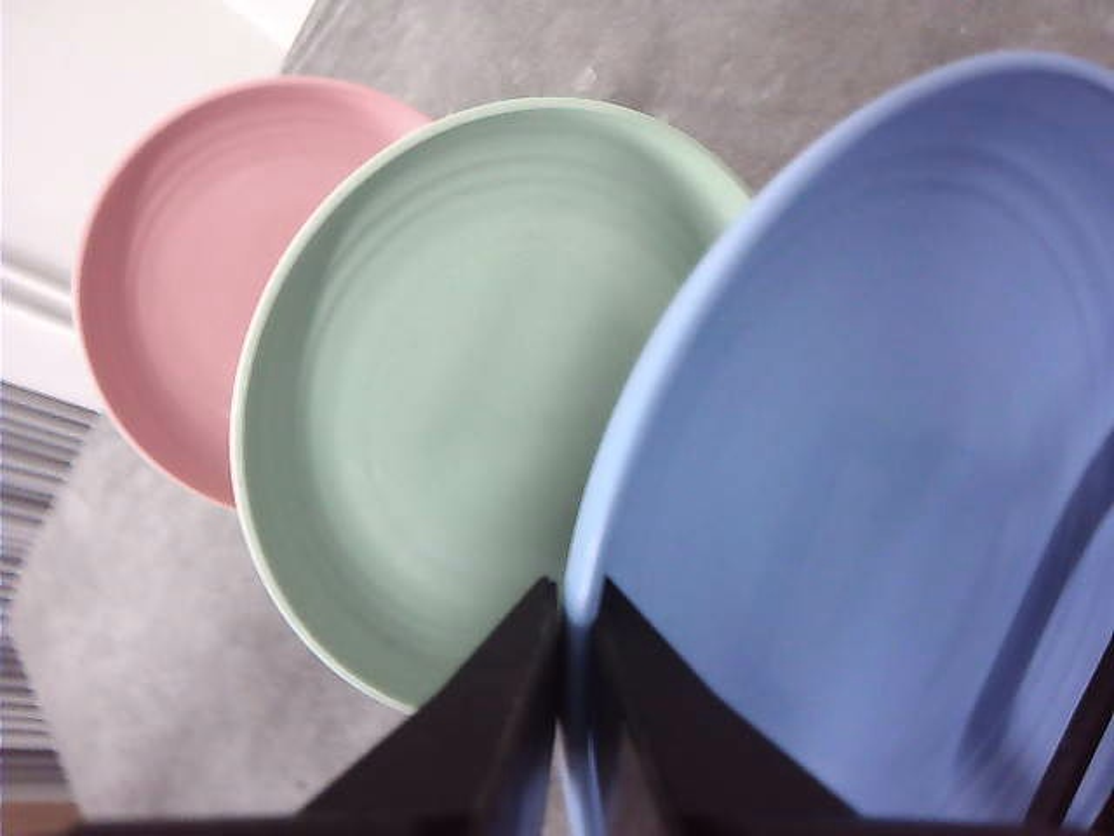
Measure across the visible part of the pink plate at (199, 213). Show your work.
True size ≈ 17.2 cm
Edges: (124, 432), (305, 78)
Apparent size = √((305 - 124)² + (432 - 78)²) = 398 px
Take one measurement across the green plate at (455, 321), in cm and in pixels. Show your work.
True size ≈ 17.7 cm
Edges: (308, 643), (577, 102)
Apparent size = √((577 - 308)² + (643 - 102)²) = 604 px
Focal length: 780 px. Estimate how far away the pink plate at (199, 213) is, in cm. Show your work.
Distance = focal length × true size / apparent size = 780 × 17.2 / 398 = 33.7 cm
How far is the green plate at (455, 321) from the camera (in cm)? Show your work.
Distance = focal length × true size / apparent size = 780 × 17.7 / 604 = 22.9 cm
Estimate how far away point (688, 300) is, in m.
0.109
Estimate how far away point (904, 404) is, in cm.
15.9
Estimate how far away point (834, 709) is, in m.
0.166
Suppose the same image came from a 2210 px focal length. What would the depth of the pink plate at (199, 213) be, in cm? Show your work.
Distance = focal length × true size / apparent size = 2210 × 17.2 / 398 = 95.5 cm
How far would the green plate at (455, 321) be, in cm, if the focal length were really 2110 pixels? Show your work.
Distance = focal length × true size / apparent size = 2110 × 17.7 / 604 = 61.8 cm
